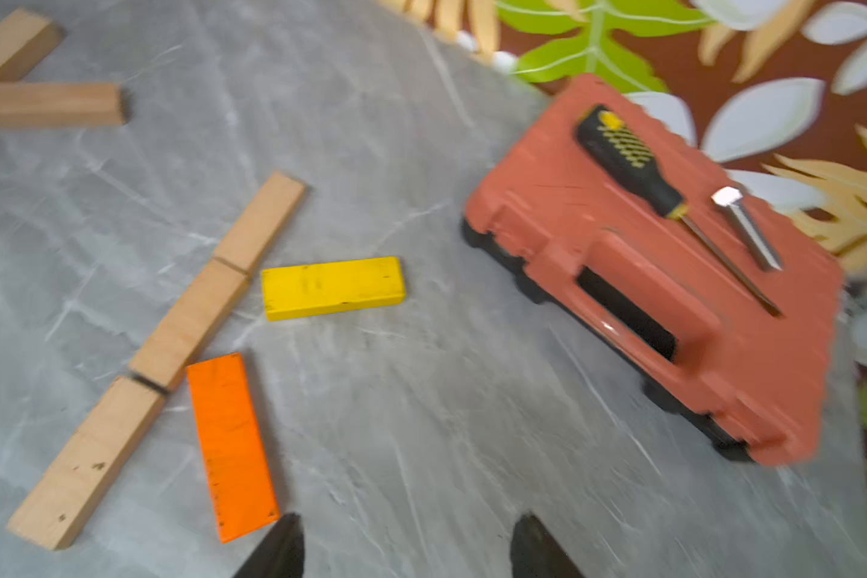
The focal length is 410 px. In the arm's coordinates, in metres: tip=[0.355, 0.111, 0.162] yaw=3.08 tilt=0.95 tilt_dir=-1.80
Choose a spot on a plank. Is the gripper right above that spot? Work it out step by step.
Plank: at (60, 504)
Where the gripper would land: (346, 531)
Error right in the image ≈ -0.138 m
Error up in the image ≈ 0.011 m
Image right, in the arm's axes = (cos(yaw), sin(yaw)) = (cos(3.08), sin(3.08)) = (-0.998, 0.062)
Image up, in the arm's axes = (-sin(yaw), cos(yaw)) = (-0.062, -0.998)
Move = error right * image right + error up * image up = -0.138 * (-0.998, 0.062) + 0.011 * (-0.062, -0.998) = (0.137, -0.020) m
Target = tip + move = (0.355, 0.111) + (0.137, -0.020) = (0.492, 0.091) m
Distance to move = sqrt(0.137^2 + (-0.020)^2) = 0.138 m
Lined up (within 0.02 m)? 0.138 >= 0.02, so no
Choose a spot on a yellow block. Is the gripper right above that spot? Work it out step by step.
Yellow block: at (325, 288)
Where the gripper would land: (346, 531)
Error right in the image ≈ -0.025 m
Error up in the image ≈ 0.133 m
Image right, in the arm's axes = (cos(yaw), sin(yaw)) = (cos(3.08), sin(3.08)) = (-0.998, 0.062)
Image up, in the arm's axes = (-sin(yaw), cos(yaw)) = (-0.062, -0.998)
Move = error right * image right + error up * image up = -0.025 * (-0.998, 0.062) + 0.133 * (-0.062, -0.998) = (0.017, -0.134) m
Target = tip + move = (0.355, 0.111) + (0.017, -0.134) = (0.372, -0.023) m
Distance to move = sqrt(0.017^2 + (-0.134)^2) = 0.135 m
Lined up (within 0.02 m)? 0.135 >= 0.02, so no
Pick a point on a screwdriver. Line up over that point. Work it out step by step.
Screwdriver: at (610, 143)
Where the gripper would land: (346, 531)
Error right in the image ≈ 0.160 m
Error up in the image ≈ 0.227 m
Image right, in the arm's axes = (cos(yaw), sin(yaw)) = (cos(3.08), sin(3.08)) = (-0.998, 0.062)
Image up, in the arm's axes = (-sin(yaw), cos(yaw)) = (-0.062, -0.998)
Move = error right * image right + error up * image up = 0.160 * (-0.998, 0.062) + 0.227 * (-0.062, -0.998) = (-0.174, -0.217) m
Target = tip + move = (0.355, 0.111) + (-0.174, -0.217) = (0.181, -0.106) m
Distance to move = sqrt((-0.174)^2 + (-0.217)^2) = 0.278 m
Already lined up (within 0.02 m)? 0.278 >= 0.02, so no
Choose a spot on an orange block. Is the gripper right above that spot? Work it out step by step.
Orange block: at (237, 471)
Where the gripper would land: (346, 531)
Error right in the image ≈ -0.062 m
Error up in the image ≈ 0.026 m
Image right, in the arm's axes = (cos(yaw), sin(yaw)) = (cos(3.08), sin(3.08)) = (-0.998, 0.062)
Image up, in the arm's axes = (-sin(yaw), cos(yaw)) = (-0.062, -0.998)
Move = error right * image right + error up * image up = -0.062 * (-0.998, 0.062) + 0.026 * (-0.062, -0.998) = (0.060, -0.030) m
Target = tip + move = (0.355, 0.111) + (0.060, -0.030) = (0.415, 0.081) m
Distance to move = sqrt(0.060^2 + (-0.030)^2) = 0.067 m
Lined up (within 0.02 m)? 0.067 >= 0.02, so no
